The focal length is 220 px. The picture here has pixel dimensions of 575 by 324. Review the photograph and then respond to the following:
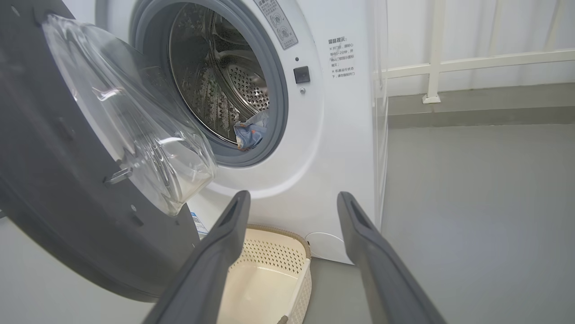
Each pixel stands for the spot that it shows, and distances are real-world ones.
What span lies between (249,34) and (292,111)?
0.13 metres

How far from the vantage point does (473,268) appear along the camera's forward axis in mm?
484

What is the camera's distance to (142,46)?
1.348 feet

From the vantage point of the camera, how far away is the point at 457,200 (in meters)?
0.65

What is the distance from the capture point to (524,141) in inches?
30.96

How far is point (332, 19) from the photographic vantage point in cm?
25.6

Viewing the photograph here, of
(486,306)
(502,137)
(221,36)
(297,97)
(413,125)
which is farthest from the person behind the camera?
(413,125)

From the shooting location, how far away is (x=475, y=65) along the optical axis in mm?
952

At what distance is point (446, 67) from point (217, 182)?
1136mm

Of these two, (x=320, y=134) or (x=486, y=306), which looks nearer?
(x=320, y=134)

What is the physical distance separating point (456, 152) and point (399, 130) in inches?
11.92

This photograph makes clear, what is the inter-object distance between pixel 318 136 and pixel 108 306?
2.613 ft

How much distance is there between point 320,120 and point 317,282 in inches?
16.13

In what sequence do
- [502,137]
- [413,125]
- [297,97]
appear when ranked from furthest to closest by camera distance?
[413,125] → [502,137] → [297,97]

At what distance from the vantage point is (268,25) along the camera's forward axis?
0.30 meters

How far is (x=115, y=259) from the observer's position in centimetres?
18.0

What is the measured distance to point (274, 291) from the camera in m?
0.56

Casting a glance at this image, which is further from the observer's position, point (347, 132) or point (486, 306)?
point (486, 306)

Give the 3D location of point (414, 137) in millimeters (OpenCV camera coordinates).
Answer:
(585, -199, 996)

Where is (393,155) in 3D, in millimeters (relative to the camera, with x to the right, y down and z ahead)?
(450, -107, 923)

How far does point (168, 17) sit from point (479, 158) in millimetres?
1029

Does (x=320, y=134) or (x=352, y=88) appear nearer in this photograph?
(x=352, y=88)

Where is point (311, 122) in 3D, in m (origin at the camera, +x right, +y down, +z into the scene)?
(0.042, -0.096, 0.366)
